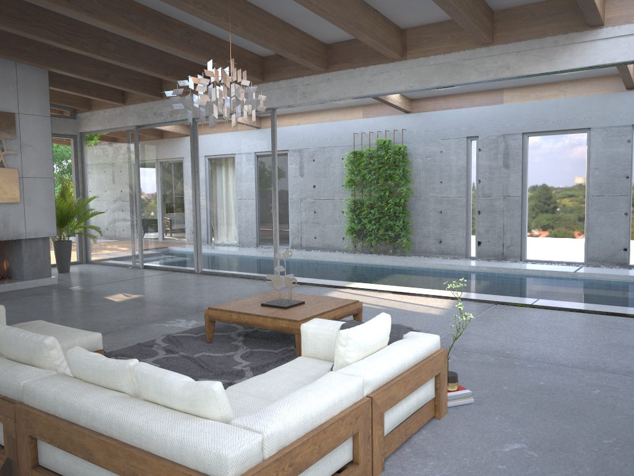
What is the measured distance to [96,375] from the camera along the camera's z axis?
254 centimetres

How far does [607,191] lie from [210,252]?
7118 millimetres

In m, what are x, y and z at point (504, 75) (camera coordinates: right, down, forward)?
(2.22, -1.92, 6.49)

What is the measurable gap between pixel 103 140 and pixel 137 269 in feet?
9.09

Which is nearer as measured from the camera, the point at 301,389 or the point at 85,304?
the point at 301,389

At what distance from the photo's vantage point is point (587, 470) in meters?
2.74

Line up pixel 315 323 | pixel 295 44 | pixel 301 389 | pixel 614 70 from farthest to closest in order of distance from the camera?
pixel 614 70 → pixel 295 44 → pixel 315 323 → pixel 301 389

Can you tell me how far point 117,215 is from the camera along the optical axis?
10950 mm

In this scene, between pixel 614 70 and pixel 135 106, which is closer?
pixel 614 70

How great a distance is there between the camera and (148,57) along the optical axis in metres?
8.12

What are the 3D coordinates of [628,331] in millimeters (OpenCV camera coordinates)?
(3048, 919, 5379)

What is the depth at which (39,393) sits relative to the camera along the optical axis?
2.54m

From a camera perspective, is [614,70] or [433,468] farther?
[614,70]

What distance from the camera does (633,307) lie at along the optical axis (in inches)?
267

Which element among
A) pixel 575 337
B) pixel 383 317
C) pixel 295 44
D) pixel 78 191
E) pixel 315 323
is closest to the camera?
pixel 383 317

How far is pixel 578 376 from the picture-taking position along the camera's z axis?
13.5 ft

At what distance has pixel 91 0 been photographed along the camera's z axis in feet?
19.9

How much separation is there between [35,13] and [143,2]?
1.40m

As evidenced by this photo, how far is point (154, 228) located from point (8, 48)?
3.95 metres

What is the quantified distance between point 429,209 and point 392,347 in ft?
29.1

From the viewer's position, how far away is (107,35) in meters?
7.55

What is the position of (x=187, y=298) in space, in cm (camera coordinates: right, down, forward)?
(-176, 82, 749)

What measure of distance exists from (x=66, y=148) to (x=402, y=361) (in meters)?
10.3
